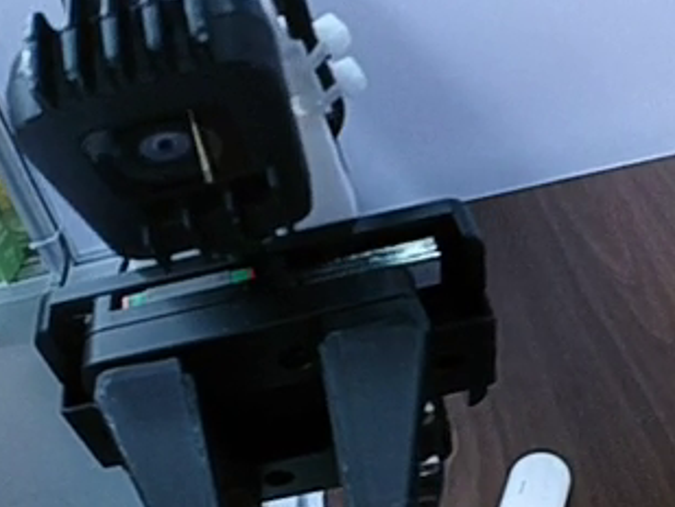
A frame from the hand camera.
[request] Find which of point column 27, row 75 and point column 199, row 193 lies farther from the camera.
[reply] point column 199, row 193
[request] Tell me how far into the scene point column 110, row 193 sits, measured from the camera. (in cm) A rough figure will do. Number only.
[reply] 10
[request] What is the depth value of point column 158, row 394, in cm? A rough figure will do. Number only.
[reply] 14
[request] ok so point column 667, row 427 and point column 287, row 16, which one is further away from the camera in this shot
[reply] point column 667, row 427
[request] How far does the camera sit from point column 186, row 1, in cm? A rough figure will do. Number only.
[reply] 8
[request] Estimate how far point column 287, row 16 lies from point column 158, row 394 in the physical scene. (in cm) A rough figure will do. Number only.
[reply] 7
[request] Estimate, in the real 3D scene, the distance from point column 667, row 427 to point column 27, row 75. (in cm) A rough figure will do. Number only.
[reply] 49
